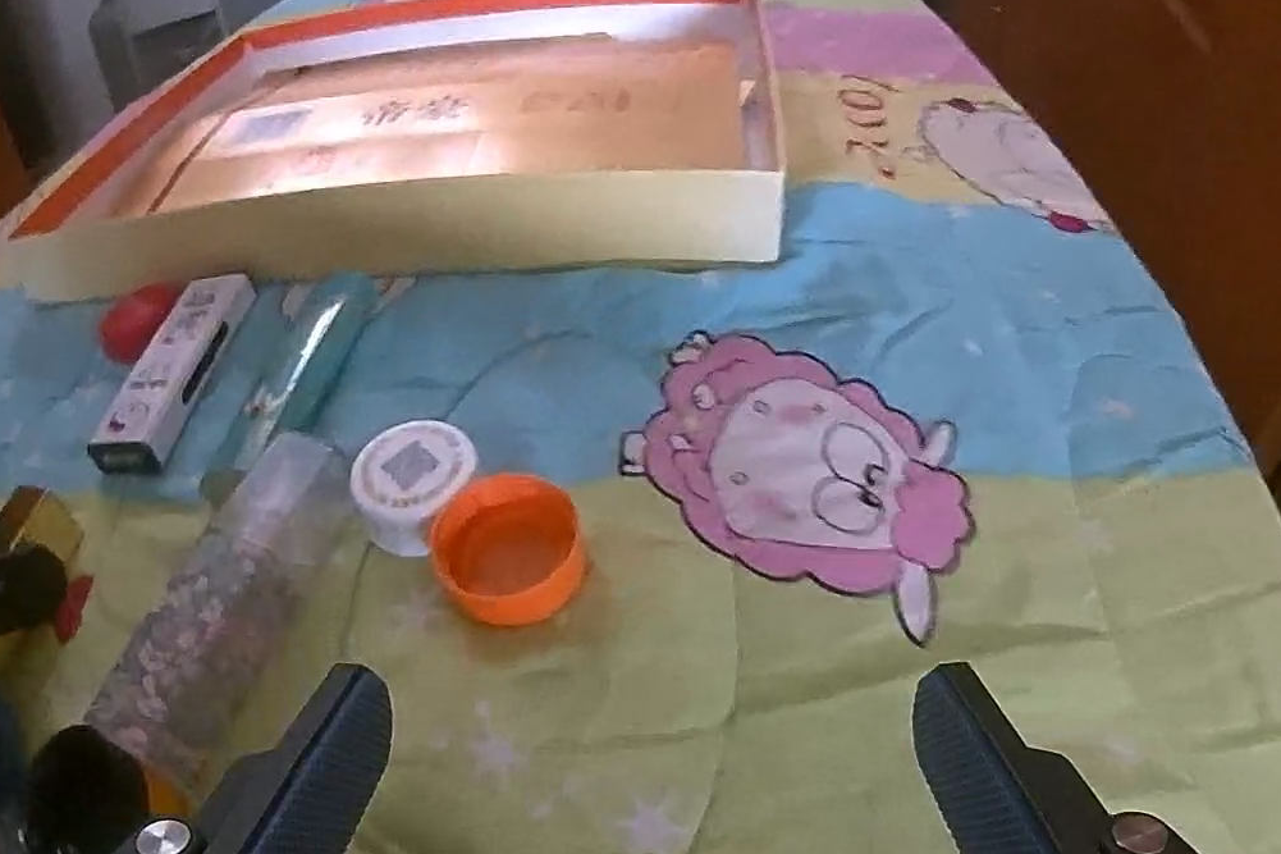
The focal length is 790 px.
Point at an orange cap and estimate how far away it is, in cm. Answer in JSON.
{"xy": [508, 546], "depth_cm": 15.9}
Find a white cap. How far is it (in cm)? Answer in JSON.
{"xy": [412, 482], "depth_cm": 16.3}
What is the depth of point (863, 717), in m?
0.137
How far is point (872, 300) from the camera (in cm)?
21.8
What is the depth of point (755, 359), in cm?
20.2
